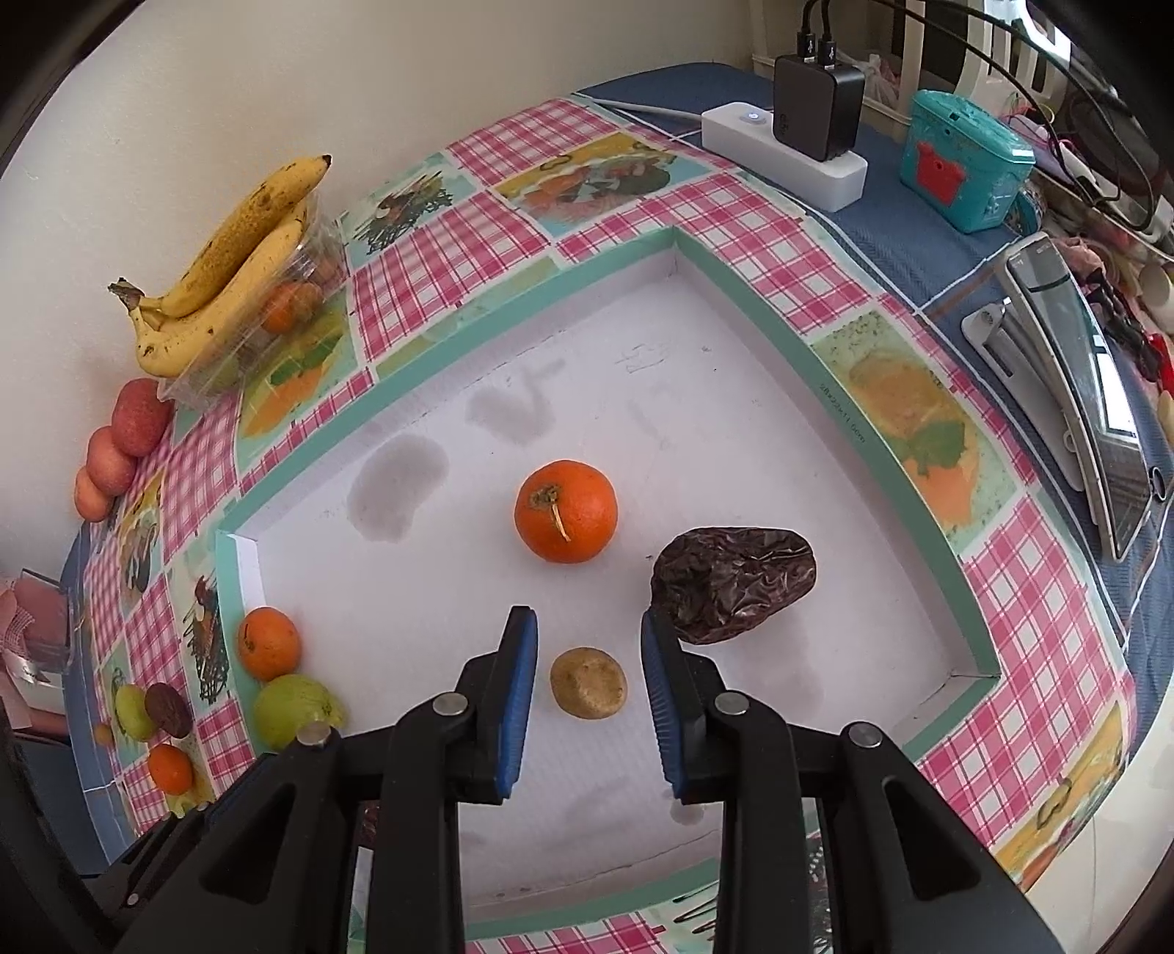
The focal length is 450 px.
Find the distance between the small brown fruit at pixel (589, 683) and the larger dark wrinkled fruit at pixel (734, 577). Answer in a sentence.
Answer:
Going straight from the small brown fruit at pixel (589, 683) to the larger dark wrinkled fruit at pixel (734, 577) covers 5.6 cm.
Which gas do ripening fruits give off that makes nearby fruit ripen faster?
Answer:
Ethylene
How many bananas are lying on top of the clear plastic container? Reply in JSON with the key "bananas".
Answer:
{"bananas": 2}
how far away is the larger dark wrinkled fruit at pixel (734, 577) from the camera in this shot
Answer in a sentence.
Answer:
The camera is separated from the larger dark wrinkled fruit at pixel (734, 577) by 12.4 cm.
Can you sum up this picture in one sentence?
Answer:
A black two-fingered gripper reaches over a shallow white tray with a green rim, where a small brown item sits between its fingers and several fruits lie around it.
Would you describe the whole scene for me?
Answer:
A shallow white tray with a green rim sits on a pink checked tablecloth, holding orange and green fruits, a dark wrinkled item and a small brown one, with a black gripper reaching in. Bananas and other produce are set along the left side against a pale wall. On the right, a white power strip with a black charger, a teal container and a shiny phone-like device rest on blue cloth.
Before I do anything, I need to know how wide the small brown fruit at pixel (589, 683) is. Answer in a sentence.
Answer:
The width of the small brown fruit at pixel (589, 683) is 2.5 cm.
